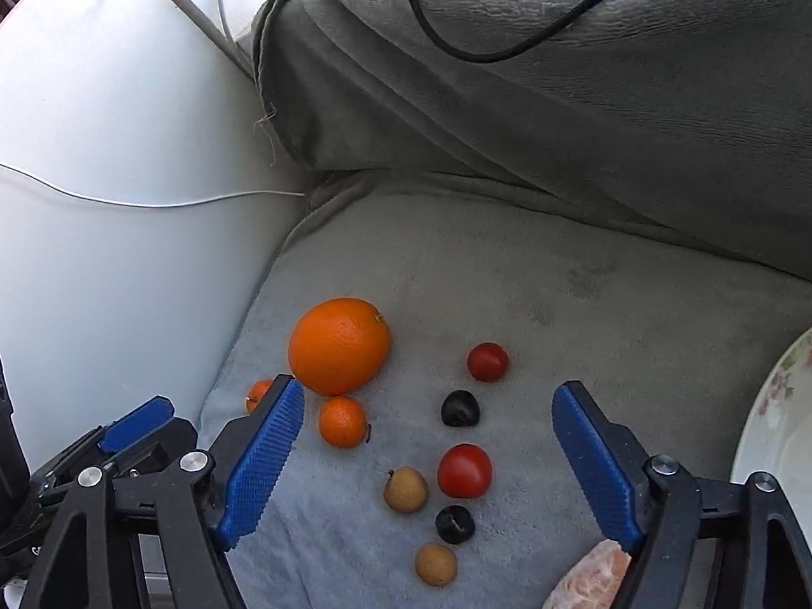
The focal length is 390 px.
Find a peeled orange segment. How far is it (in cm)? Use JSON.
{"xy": [585, 592], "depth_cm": 13.7}
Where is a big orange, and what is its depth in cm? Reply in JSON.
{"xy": [342, 342], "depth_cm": 25.1}
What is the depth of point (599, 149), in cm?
19.3
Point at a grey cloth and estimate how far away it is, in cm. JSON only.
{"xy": [674, 336], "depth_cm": 19.7}
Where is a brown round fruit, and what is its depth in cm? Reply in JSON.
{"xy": [433, 560], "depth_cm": 18.2}
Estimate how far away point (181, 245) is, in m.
0.317
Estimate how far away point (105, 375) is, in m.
0.262
